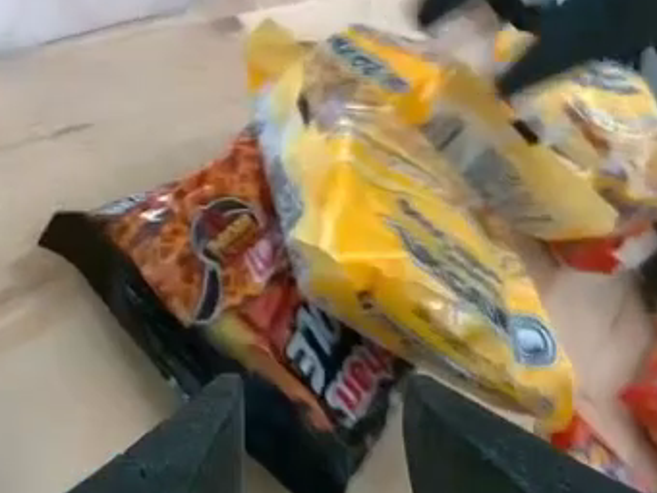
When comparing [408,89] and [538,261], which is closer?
[408,89]

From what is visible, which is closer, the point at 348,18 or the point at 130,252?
the point at 130,252

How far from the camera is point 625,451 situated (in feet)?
1.15

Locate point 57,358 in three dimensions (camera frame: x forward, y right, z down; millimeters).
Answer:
(167, -76, 31)

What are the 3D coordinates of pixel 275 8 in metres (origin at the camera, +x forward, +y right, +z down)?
(0.334, -0.029, -0.123)

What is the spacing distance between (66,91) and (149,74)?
4.1 cm

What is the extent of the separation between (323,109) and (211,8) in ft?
0.43

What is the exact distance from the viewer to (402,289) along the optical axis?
173 millimetres

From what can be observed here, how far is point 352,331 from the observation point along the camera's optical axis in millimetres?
205

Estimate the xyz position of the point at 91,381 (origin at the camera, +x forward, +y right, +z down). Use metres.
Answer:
(0.170, -0.068, 0.038)

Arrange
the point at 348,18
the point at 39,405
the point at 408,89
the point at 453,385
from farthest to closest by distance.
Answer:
the point at 348,18 > the point at 408,89 > the point at 453,385 > the point at 39,405

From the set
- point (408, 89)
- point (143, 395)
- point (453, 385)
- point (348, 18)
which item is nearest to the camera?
point (143, 395)

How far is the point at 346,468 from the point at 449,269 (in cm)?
6.8

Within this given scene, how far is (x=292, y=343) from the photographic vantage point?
18.8 centimetres

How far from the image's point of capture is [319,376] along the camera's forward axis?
0.626 ft

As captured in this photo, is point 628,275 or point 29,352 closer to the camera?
point 29,352

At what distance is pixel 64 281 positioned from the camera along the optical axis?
180mm

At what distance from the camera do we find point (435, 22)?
0.565ft

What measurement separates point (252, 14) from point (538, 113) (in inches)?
6.72

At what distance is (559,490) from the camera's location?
67mm

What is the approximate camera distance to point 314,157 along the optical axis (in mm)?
184

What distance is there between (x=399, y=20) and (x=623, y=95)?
145 mm

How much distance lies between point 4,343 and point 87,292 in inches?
1.17
